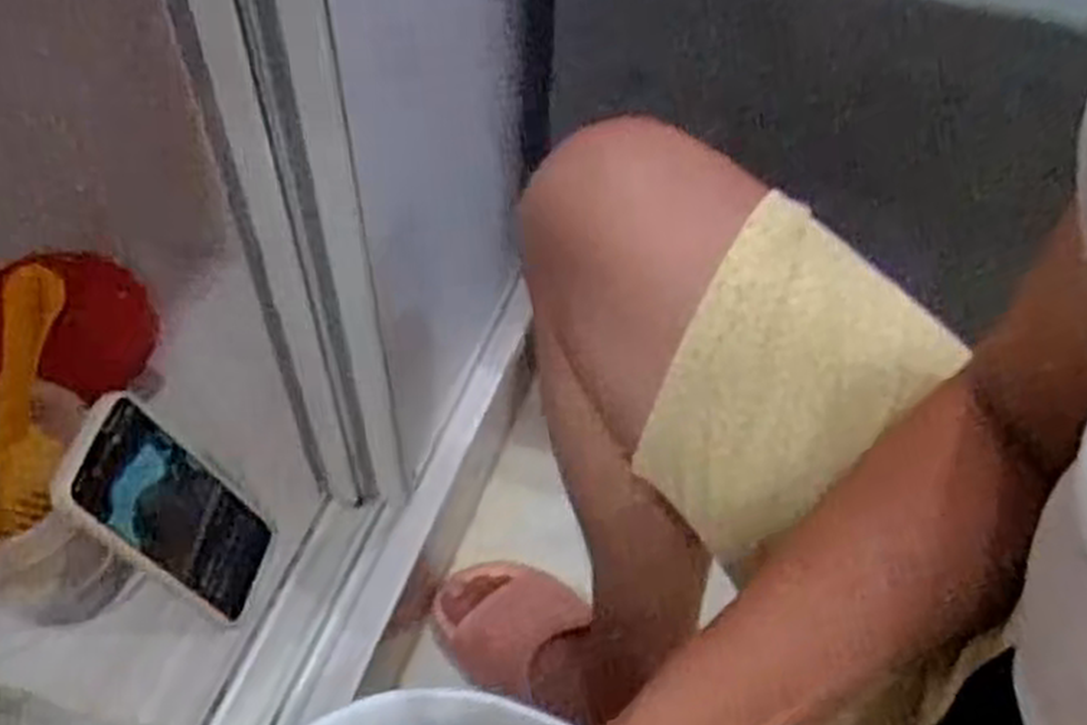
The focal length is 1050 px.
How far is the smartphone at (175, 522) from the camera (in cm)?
63.3
